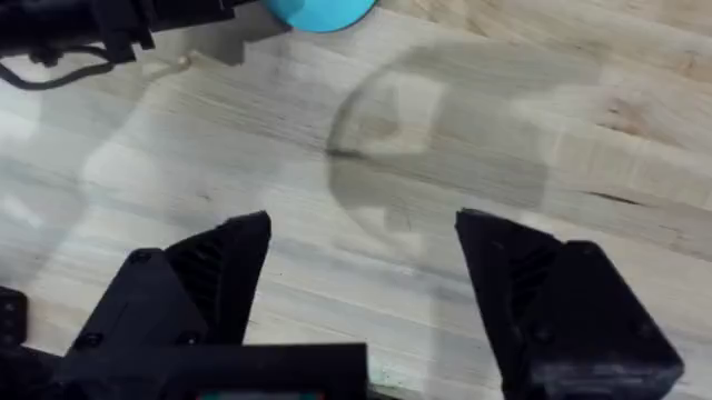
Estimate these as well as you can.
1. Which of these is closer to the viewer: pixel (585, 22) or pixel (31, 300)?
Pixel (585, 22).
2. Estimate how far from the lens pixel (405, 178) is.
About 38.3 centimeters.
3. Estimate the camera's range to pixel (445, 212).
About 38.9 centimeters.
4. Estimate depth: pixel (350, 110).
About 37.1 centimeters.
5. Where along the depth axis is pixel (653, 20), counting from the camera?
About 33.3 centimeters.
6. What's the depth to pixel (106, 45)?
About 22.9 centimeters.
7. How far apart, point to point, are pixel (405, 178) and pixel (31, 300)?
About 43.3 centimeters.
